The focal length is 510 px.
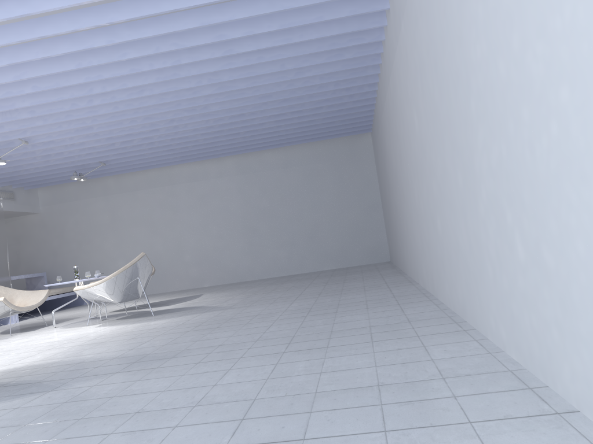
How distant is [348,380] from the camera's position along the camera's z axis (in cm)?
215

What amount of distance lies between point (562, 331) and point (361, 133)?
829 cm

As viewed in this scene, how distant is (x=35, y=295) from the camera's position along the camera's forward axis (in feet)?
22.3

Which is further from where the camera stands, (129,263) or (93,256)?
(93,256)

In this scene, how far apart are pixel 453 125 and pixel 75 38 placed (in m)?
3.30

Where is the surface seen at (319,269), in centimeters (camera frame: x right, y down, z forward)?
(45, 93, 1005)

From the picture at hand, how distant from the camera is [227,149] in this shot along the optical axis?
9502 mm

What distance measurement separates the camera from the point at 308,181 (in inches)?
398

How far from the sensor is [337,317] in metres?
3.87

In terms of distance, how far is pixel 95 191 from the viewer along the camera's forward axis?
1063cm

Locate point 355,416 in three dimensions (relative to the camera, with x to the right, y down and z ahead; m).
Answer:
(0.20, 0.65, 1.71)

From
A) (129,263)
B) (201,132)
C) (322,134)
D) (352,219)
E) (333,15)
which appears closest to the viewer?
(333,15)

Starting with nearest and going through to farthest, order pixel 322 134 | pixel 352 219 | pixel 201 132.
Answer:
pixel 201 132, pixel 322 134, pixel 352 219

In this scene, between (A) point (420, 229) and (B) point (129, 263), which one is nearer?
(A) point (420, 229)

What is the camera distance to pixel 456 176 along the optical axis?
8.81 feet

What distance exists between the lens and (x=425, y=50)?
301 centimetres

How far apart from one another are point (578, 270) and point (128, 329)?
4.51 meters

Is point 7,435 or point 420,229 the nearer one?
point 7,435

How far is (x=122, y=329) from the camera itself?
5.13m

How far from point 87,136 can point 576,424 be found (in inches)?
280

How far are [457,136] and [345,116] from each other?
19.1 ft

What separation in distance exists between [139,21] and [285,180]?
610 cm

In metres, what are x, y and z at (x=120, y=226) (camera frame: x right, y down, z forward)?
(-3.61, 0.09, 10.54)
